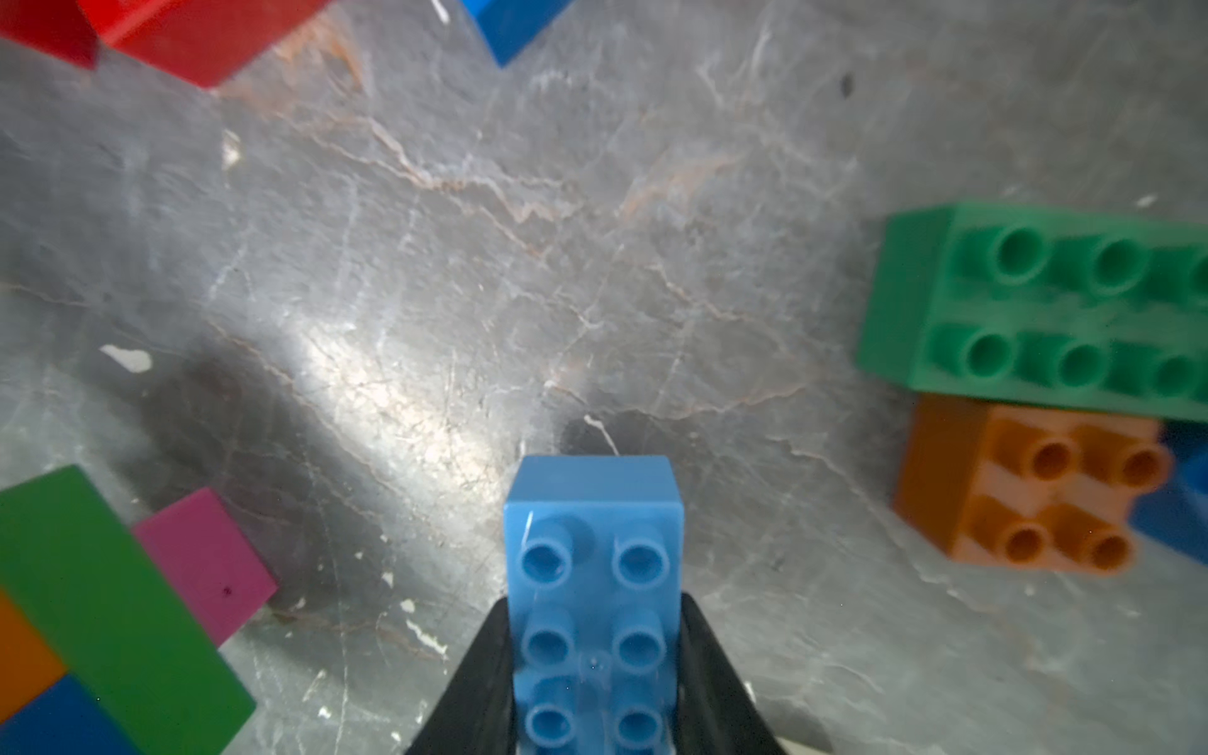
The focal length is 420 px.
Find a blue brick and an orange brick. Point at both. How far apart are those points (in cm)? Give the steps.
Blue brick: pixel (593, 512), depth ≈ 7.5 cm
Orange brick: pixel (1021, 483), depth ≈ 8.4 cm
Offset across the image ≈ 8.5 cm
Depth offset = 8.4 − 7.5 = 0.9 cm
Distance = √(offset across the image² + depth offset²) = √(8.5² + 0.9²) = 8.5 cm
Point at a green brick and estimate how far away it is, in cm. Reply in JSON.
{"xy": [94, 617], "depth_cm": 8.1}
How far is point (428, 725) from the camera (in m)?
0.06
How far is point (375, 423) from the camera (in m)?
0.10
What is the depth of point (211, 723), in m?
0.09
